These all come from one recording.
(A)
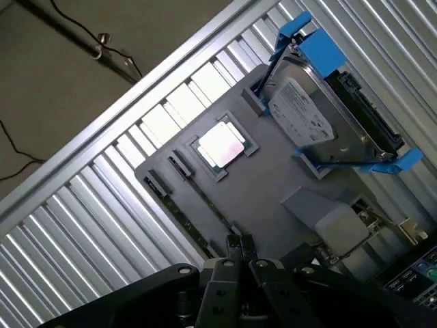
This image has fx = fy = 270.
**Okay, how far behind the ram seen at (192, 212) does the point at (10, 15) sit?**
About 85.6 cm

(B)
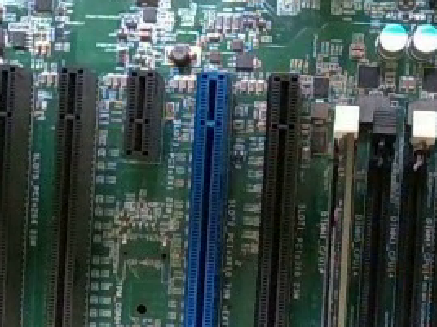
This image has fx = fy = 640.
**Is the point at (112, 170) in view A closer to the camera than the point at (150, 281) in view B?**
No

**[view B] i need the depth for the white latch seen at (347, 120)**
About 16.9 cm

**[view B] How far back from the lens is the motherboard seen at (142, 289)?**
About 19.1 cm

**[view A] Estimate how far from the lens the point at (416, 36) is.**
About 31.7 cm

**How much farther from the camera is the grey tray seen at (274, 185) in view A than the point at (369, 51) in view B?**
13.2 cm

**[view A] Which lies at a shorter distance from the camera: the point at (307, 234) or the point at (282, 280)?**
The point at (282, 280)

